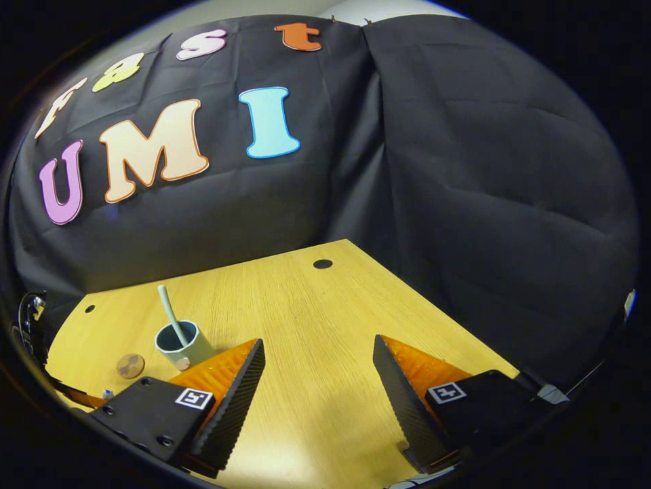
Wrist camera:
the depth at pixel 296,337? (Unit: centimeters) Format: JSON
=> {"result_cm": 34.9}
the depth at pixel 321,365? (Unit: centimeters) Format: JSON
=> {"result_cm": 28.6}
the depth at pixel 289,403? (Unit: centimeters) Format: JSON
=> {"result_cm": 21.9}
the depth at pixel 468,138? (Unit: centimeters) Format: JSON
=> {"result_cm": 43.9}
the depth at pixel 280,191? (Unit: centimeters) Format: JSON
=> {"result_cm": 65.0}
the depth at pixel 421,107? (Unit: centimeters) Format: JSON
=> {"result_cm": 52.1}
